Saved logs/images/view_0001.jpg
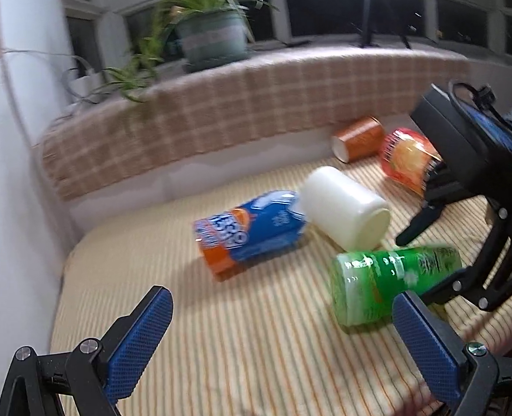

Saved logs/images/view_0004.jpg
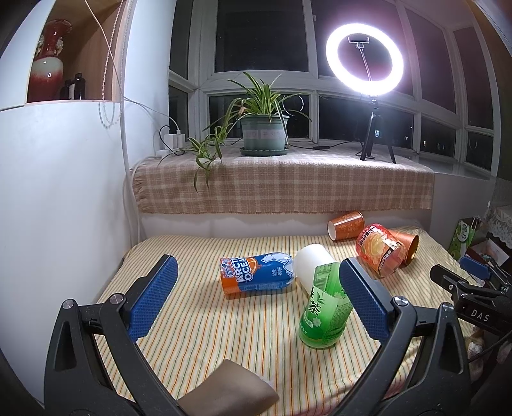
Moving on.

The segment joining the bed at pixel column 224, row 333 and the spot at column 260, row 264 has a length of 0.128 meters.
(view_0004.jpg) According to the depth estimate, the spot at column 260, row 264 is 0.315 meters from the camera.
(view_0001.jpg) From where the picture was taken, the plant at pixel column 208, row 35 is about 0.421 meters away.
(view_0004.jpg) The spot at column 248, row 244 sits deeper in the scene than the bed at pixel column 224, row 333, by 0.238 meters.
